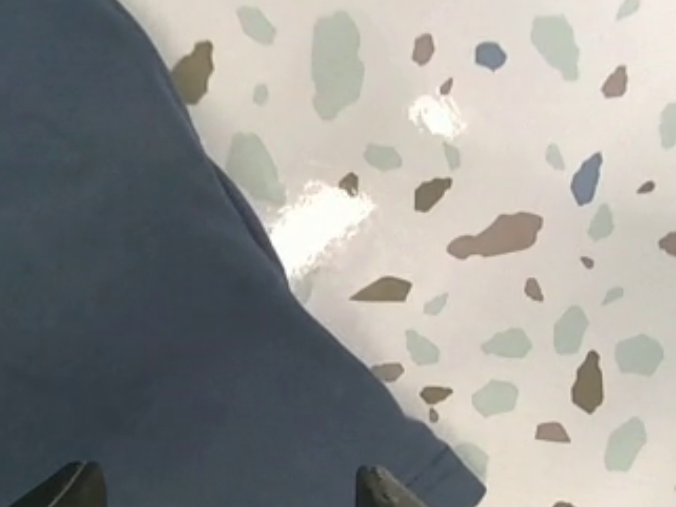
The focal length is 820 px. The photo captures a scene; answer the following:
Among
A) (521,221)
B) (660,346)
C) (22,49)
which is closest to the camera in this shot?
(22,49)

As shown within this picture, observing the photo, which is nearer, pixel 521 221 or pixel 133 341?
pixel 133 341

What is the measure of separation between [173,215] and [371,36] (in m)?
0.073

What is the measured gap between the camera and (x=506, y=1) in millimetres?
245

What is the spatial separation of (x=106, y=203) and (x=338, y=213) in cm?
6.4

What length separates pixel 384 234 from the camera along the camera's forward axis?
0.241 m

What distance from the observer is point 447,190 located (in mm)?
246

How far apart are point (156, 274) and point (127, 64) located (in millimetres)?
55

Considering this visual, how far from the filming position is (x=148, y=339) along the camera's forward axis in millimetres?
222

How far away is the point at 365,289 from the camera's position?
0.792 ft

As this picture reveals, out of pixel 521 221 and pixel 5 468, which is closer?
pixel 5 468

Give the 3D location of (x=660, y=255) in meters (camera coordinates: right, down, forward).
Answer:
(0.103, 0.001, 0.273)

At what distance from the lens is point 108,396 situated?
220 mm

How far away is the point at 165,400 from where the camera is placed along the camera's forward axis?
0.225m

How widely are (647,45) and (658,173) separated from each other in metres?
0.039

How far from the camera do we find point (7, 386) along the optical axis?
0.211 metres

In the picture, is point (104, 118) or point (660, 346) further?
point (660, 346)

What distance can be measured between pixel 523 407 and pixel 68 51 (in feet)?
0.560

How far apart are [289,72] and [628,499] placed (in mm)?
183

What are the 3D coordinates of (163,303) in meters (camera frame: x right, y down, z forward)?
(-0.048, 0.014, 0.222)

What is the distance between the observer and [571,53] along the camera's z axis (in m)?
0.254

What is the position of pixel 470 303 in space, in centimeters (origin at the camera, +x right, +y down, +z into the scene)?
(4.0, 1.6, 25.3)

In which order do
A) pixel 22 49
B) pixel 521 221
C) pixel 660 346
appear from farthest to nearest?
pixel 660 346 > pixel 521 221 > pixel 22 49
